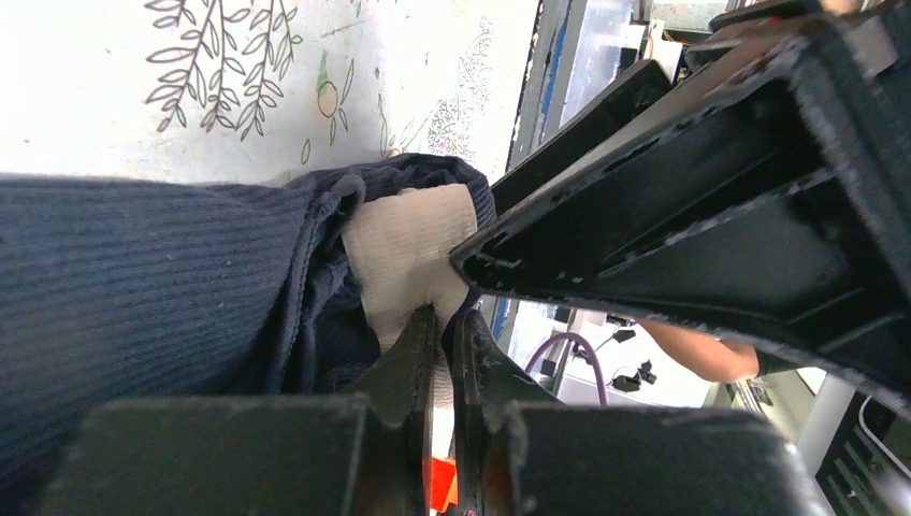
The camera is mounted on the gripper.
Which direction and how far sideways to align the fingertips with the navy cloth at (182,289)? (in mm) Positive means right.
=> -45
